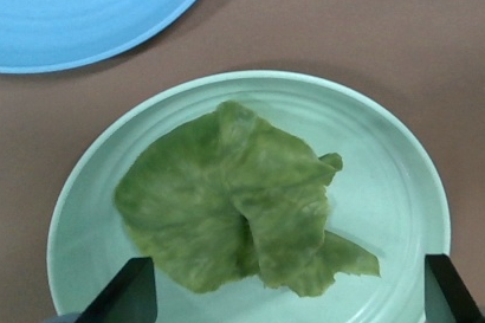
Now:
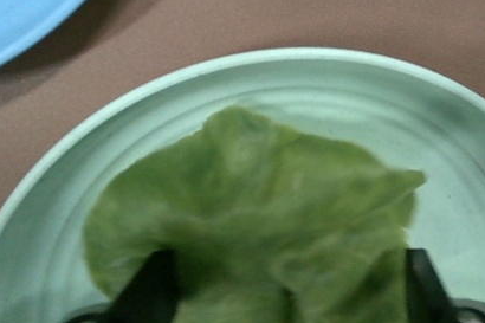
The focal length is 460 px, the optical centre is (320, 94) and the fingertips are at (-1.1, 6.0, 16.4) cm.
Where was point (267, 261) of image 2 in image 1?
[233, 198]
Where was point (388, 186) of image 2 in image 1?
[318, 170]
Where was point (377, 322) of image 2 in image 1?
[301, 245]
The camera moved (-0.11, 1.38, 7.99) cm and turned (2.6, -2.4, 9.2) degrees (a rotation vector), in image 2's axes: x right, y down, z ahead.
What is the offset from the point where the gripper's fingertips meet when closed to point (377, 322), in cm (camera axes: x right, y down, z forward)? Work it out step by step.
Match in image 1: (301, 245)
Lens distortion: small
With the camera's turn undone = (301, 245) rotated by (-2.6, 2.4, -9.2) degrees = (347, 268)
Disparity in y = 268 - 322 = -54 px
Pixels from centre = 268 - 94 = 174 px
Depth = (focal length * move down - pixels from centre * move ahead) / disparity = (460 * 1.38 - 174 * 7.99) / (-54) = (634.8 - 1390.26) / (-54) = -755.46 / (-54) = 14.0 cm
Right of the camera = (x - centre x) * depth / focal length = (377 - 320) * 14.0 / 460 = 1.7 cm
Down from the camera = (y - centre y) * depth / focal length = (322 - 94) * 14.0 / 460 = 6.9 cm
Offset = (right, down, depth) - fingertips = (1.7, 6.9, 14.0) - (-1.1, 6.0, 16.4) = (2.8, 0.9, -2.4) cm
Is that point where the fingertips would close? maybe
